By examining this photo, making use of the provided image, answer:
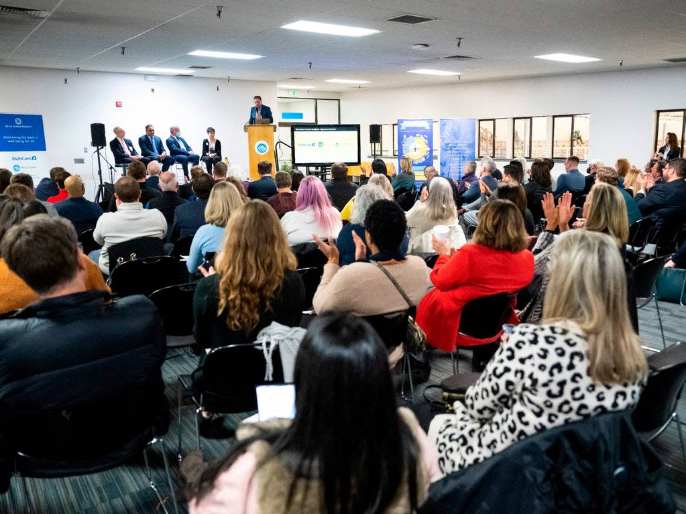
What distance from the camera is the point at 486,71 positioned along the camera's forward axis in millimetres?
14342

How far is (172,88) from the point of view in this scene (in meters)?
15.1

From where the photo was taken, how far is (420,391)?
12.4 feet

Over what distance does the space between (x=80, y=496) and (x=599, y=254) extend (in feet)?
8.40

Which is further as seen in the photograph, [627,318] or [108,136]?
[108,136]

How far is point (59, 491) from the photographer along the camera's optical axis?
276 centimetres

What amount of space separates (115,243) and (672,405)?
12.6 ft

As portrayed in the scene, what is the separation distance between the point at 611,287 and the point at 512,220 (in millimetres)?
1394

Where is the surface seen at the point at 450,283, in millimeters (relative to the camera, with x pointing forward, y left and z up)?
(3175, -608, -147)

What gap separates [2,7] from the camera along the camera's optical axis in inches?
268

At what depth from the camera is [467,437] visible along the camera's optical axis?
1.82 metres

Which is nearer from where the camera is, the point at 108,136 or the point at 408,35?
the point at 408,35

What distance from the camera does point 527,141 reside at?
1690 cm

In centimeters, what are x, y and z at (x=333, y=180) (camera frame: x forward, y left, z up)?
(711, 12, 96)

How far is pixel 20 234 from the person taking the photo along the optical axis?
77.8 inches

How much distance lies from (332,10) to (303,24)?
1.06 meters

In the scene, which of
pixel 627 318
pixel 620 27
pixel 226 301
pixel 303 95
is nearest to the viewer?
pixel 627 318

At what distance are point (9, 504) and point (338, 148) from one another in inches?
458

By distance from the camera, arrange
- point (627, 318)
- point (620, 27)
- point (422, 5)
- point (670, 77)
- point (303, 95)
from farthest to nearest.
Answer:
point (303, 95) → point (670, 77) → point (620, 27) → point (422, 5) → point (627, 318)

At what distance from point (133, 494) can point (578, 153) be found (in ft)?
52.0

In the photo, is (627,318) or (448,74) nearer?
(627,318)

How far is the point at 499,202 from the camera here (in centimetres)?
315

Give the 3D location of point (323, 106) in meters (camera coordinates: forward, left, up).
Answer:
(21.28, 0.73, 5.67)
